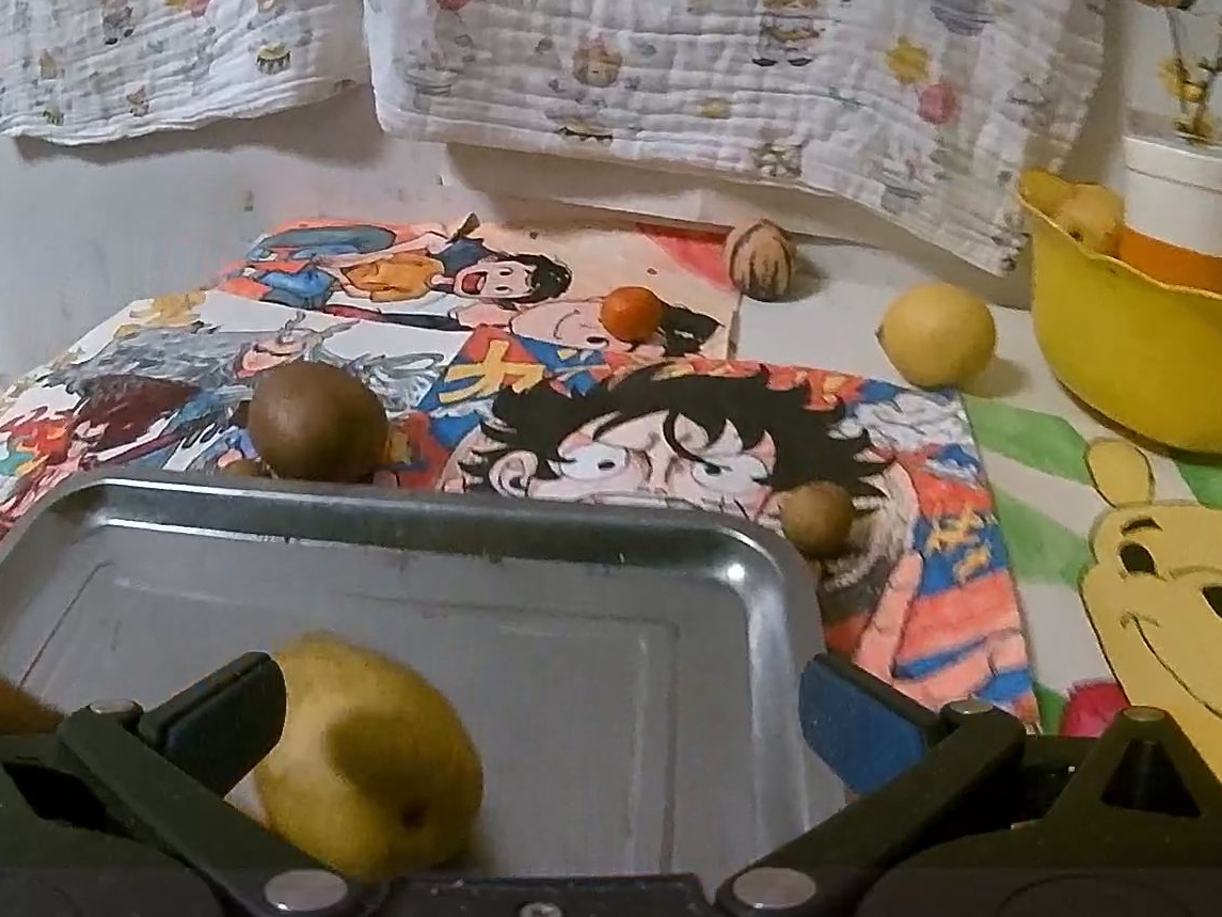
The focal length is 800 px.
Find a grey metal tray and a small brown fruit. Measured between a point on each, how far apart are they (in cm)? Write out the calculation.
Grey metal tray: at (426, 586), depth ≈ 27.4 cm
Small brown fruit: at (818, 517), depth ≈ 28.1 cm
Offset across the image ≈ 14.3 cm
Depth offset = 28.1 − 27.4 = 0.7 cm
Distance = √(offset across the image² + depth offset²) = √(14.3² + 0.7²) = 14.3 cm
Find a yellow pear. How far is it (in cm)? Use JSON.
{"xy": [373, 757], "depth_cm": 16.3}
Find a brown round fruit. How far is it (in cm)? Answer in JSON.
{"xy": [314, 421], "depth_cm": 31.7}
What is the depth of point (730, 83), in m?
0.45
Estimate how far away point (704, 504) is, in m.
0.32
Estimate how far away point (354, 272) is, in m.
0.54
